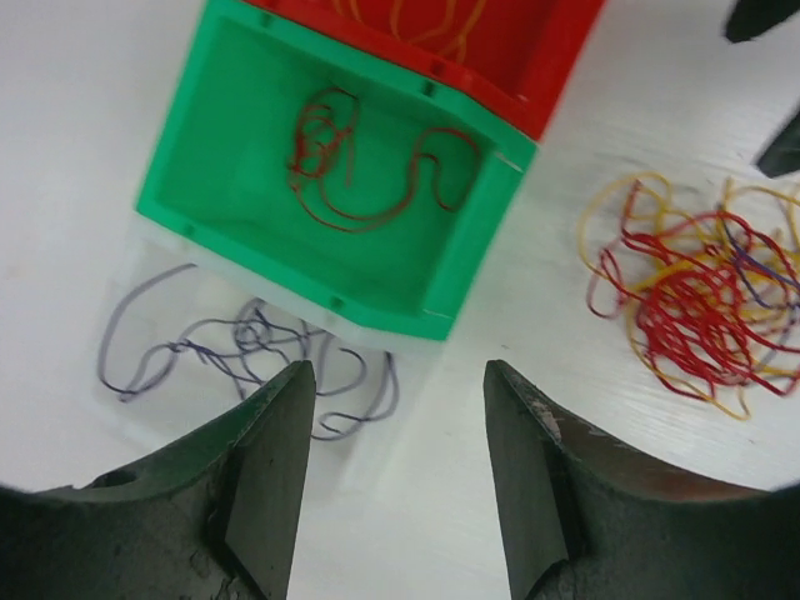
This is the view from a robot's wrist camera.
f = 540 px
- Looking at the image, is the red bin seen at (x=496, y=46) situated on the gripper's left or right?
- right
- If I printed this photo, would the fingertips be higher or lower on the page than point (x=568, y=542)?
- higher
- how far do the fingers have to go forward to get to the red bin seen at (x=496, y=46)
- 9.0 in
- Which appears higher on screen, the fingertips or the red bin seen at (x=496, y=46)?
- the red bin seen at (x=496, y=46)
